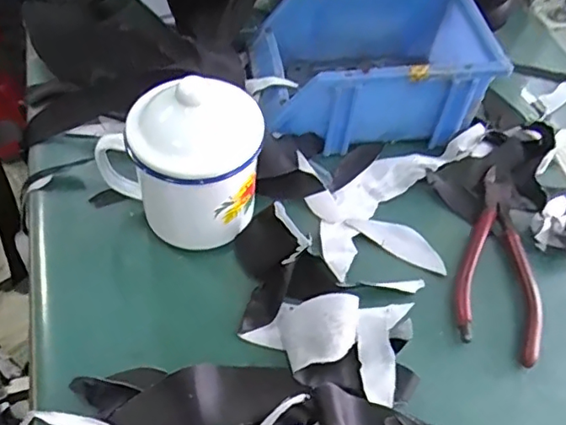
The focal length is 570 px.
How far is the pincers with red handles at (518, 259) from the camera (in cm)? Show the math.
Endpoints: (493, 166), (529, 367)
Actual span ≈ 14.1 cm
Apparent span = √((529 - 493)² + (367 - 166)²) = 204 px
Distance from the camera = focal length × actual span / apparent span = 570 × 14.1 / 204 = 39.4 cm
